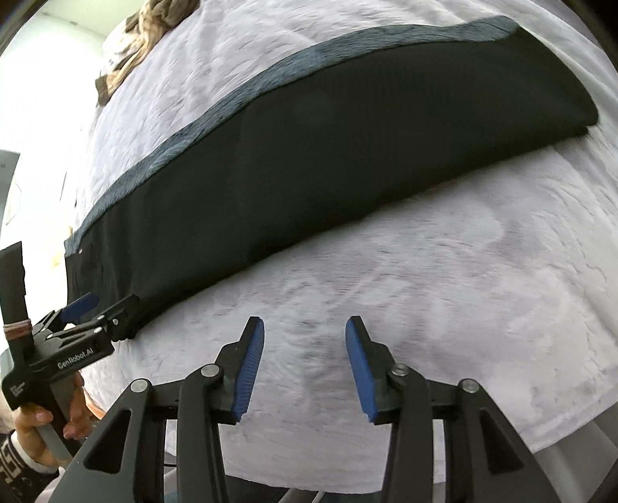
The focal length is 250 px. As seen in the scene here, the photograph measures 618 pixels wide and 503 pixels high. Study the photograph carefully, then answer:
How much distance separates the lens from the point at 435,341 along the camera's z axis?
0.433 feet

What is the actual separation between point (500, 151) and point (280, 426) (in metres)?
0.278

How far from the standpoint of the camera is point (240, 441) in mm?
179

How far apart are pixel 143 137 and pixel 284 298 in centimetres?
34.3

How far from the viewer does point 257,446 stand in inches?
6.76

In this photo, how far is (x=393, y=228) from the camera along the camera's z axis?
6.19 inches

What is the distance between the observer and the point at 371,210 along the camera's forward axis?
0.165 metres

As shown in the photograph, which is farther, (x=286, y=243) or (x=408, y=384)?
(x=286, y=243)

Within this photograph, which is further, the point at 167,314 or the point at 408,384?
the point at 167,314

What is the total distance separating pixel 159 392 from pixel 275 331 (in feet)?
0.382

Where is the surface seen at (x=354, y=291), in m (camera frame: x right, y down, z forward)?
(0.030, 0.026, 0.159)

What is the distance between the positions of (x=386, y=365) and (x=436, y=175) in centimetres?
13.0

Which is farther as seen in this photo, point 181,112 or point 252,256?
point 181,112

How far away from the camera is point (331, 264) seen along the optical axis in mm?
170

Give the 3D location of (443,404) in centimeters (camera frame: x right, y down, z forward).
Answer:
(4.4, 5.0, 6.0)

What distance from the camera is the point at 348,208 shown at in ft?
0.548

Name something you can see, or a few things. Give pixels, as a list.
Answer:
- crumpled brown cloth [149, 32]

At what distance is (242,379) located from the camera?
77 mm
